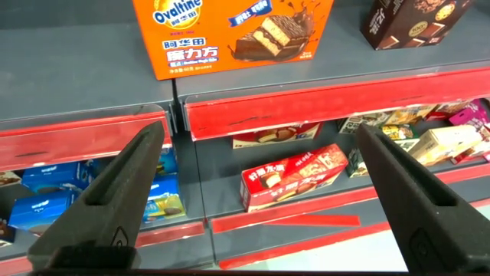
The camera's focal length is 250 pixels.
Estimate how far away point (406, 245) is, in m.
0.083
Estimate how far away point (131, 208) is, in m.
0.084
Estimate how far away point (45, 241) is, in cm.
6.2
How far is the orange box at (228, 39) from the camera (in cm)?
24.9
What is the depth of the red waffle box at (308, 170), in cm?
57.6
